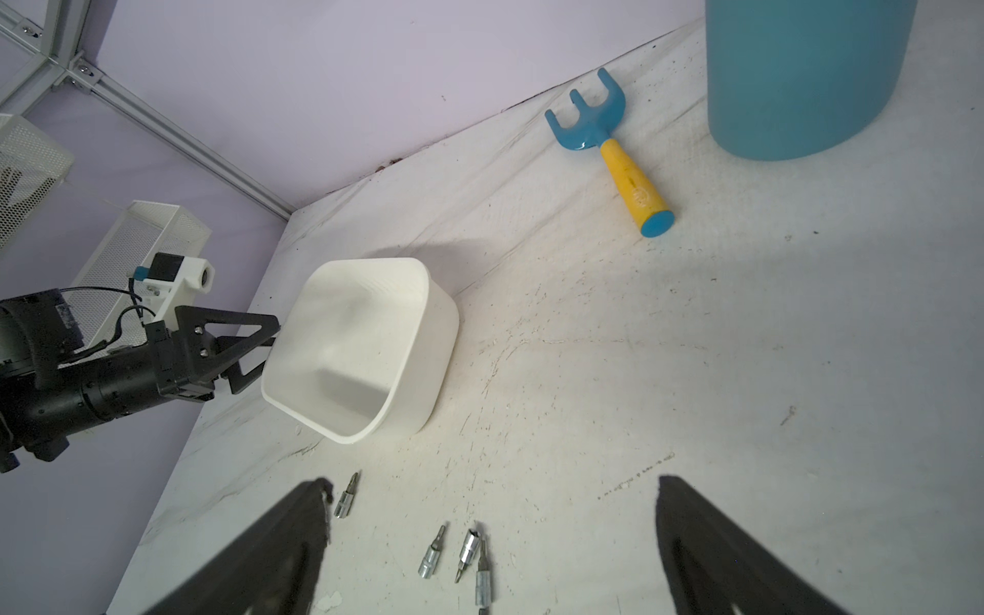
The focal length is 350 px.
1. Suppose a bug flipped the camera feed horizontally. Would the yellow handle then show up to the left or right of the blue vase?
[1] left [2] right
2
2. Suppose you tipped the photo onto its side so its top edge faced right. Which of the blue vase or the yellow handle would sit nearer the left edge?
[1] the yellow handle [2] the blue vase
1
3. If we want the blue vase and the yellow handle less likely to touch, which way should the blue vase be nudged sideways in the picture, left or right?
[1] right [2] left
1
